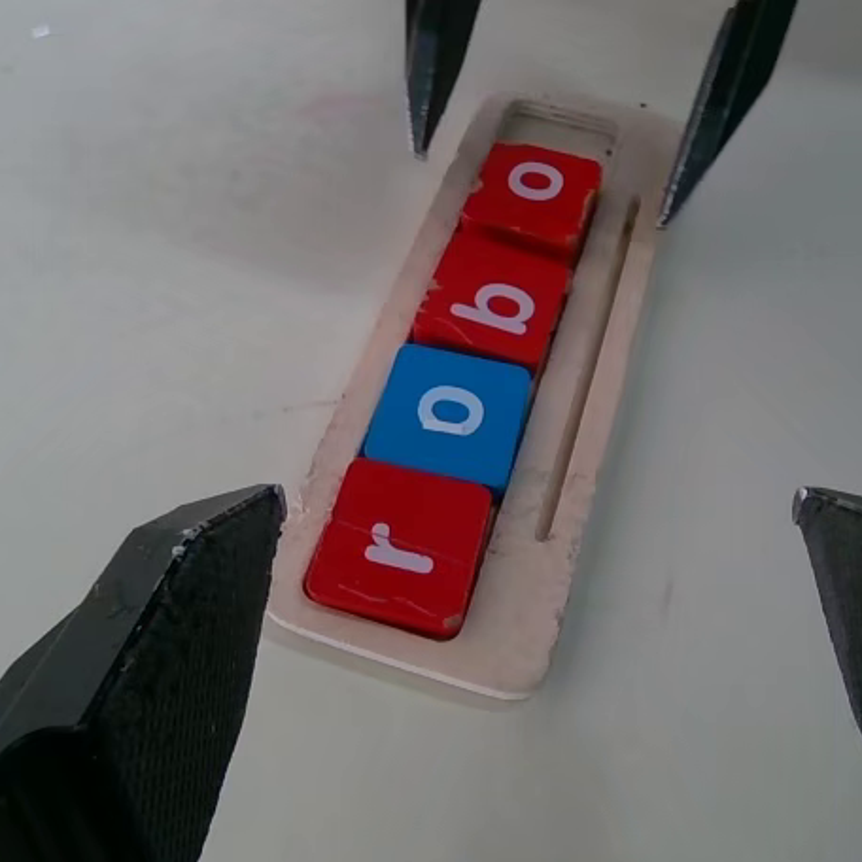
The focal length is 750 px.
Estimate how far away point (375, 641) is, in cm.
14.2
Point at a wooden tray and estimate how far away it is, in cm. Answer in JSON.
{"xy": [498, 656], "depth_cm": 14.2}
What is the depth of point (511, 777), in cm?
13.7
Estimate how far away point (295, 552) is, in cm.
14.9
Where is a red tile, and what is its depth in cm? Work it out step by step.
Position in the image: (401, 543)
Edges: (327, 524), (477, 568)
Span in pixels = sqrt((477 - 327)**2 + (568 - 524)**2) = 156 px
True span ~ 3.1 cm
Depth = focal length * true span / span in pixels = 750 * 3.1 / 156 = 14.9 cm
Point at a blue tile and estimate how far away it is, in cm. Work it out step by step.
Position in the image: (450, 407)
Edges: (383, 394), (519, 434)
Span in pixels = sqrt((519 - 383)**2 + (434 - 394)**2) = 142 px
True span ~ 3.1 cm
Depth = focal length * true span / span in pixels = 750 * 3.1 / 142 = 16.4 cm
